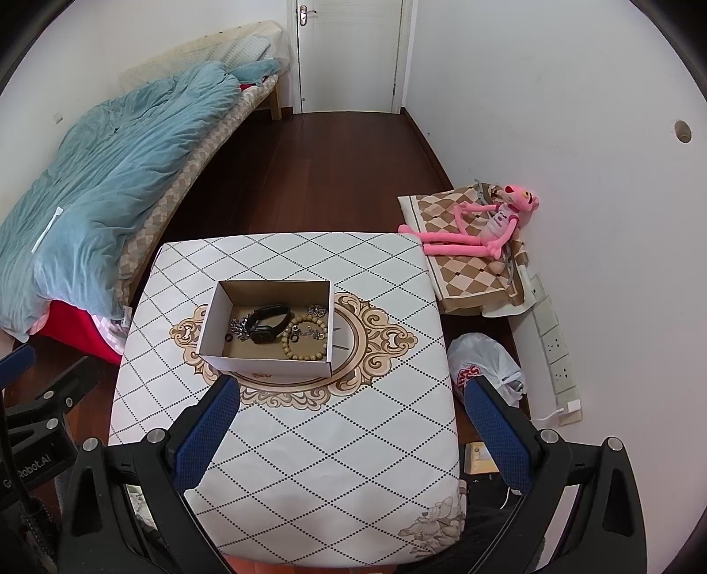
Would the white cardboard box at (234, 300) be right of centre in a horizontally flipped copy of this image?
yes
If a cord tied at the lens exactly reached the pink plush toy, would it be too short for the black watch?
no
